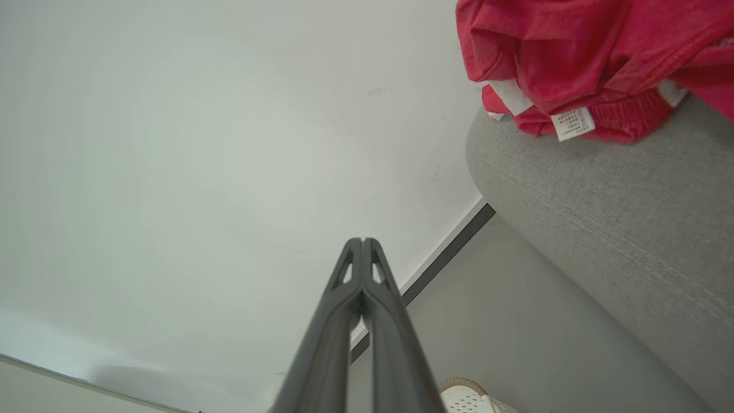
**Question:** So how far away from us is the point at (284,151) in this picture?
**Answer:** ~24.2 in

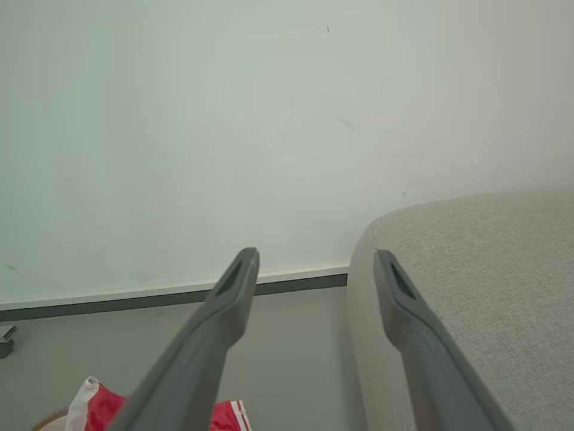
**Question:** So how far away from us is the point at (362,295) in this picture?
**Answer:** ~14.5 in

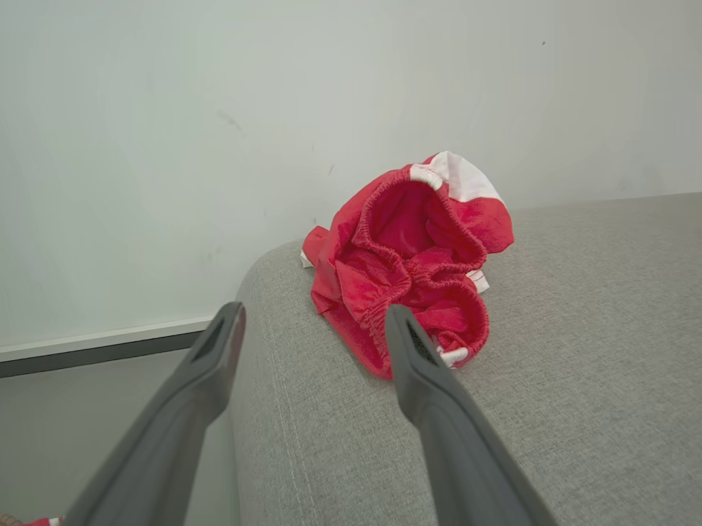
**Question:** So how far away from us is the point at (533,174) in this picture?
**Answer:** ~30.5 in

